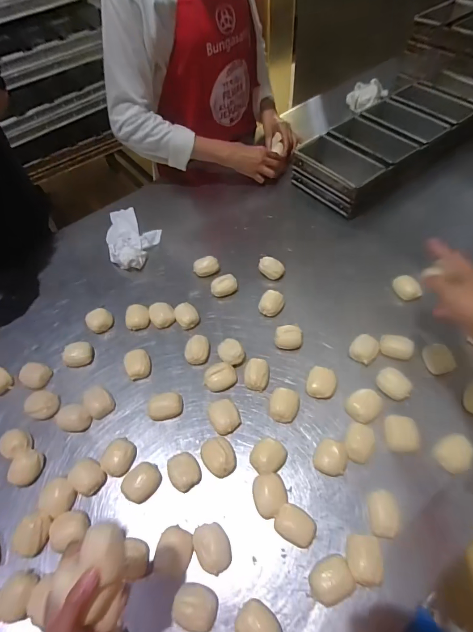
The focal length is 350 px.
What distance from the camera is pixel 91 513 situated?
1.823 feet

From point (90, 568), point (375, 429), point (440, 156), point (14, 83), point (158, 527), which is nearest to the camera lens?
point (90, 568)

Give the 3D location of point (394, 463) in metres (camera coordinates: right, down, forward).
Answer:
(0.252, 0.236, 0.564)

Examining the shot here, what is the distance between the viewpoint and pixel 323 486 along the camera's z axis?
0.554m

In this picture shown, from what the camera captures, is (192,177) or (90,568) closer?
(90,568)

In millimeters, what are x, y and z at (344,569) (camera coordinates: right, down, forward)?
(147, 346, 479)

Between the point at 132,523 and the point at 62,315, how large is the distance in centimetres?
48.4

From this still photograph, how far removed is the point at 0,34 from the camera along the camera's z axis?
1.313 m

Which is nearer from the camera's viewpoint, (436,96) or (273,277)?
(273,277)

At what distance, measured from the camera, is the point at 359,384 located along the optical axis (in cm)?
64.8

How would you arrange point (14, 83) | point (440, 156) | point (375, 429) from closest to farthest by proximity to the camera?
1. point (375, 429)
2. point (440, 156)
3. point (14, 83)

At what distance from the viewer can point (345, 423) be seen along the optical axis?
2.014ft

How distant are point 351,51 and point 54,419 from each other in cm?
208.5

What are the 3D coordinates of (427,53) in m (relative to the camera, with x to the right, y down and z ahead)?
(0.592, -0.812, 1.119)

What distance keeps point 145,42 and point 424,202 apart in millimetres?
835

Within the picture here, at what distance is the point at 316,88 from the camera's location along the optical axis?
6.612ft

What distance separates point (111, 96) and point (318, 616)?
1101mm

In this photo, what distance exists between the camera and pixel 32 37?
1.405 metres

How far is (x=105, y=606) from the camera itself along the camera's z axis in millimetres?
331

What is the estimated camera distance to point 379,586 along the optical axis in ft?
1.564

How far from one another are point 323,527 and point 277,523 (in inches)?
2.67

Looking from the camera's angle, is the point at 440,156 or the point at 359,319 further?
the point at 440,156

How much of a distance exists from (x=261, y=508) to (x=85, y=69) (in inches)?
71.67
